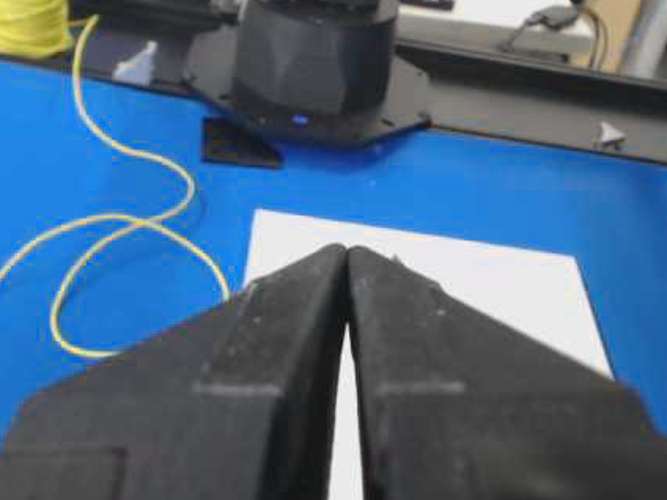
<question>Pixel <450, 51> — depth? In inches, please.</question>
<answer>35.6 inches from the camera.</answer>
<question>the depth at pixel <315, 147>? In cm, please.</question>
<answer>I'd estimate 74.0 centimeters.</answer>
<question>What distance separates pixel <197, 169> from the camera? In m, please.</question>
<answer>0.686 meters.</answer>
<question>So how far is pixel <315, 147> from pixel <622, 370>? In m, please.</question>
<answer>Around 0.281 meters.</answer>
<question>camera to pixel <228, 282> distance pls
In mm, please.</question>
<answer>The depth is 584 millimeters.</answer>
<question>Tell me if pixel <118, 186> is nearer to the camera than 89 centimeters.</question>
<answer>yes</answer>
